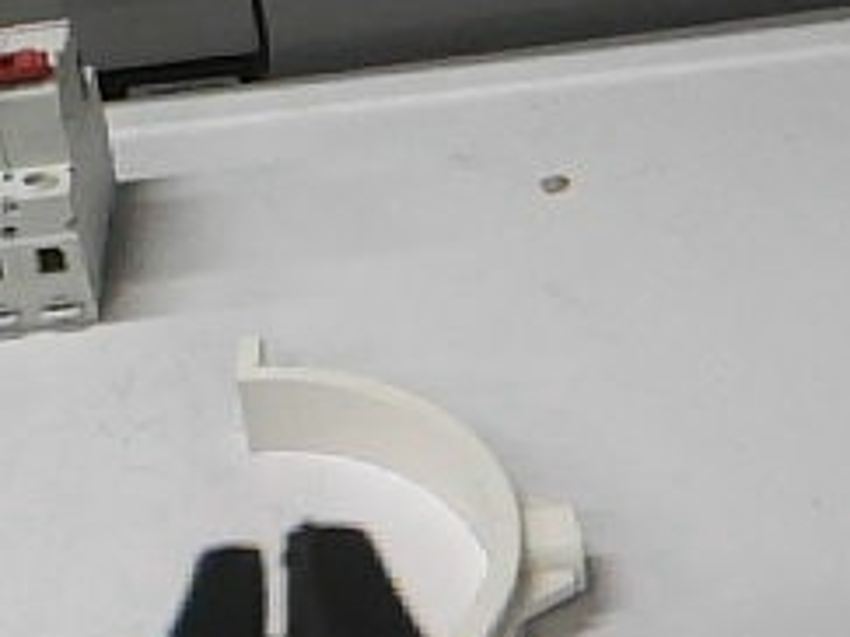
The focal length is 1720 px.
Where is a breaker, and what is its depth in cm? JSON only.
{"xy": [19, 127], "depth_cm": 45.6}
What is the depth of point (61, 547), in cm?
39.2
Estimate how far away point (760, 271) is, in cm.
44.9
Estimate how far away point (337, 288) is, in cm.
47.0
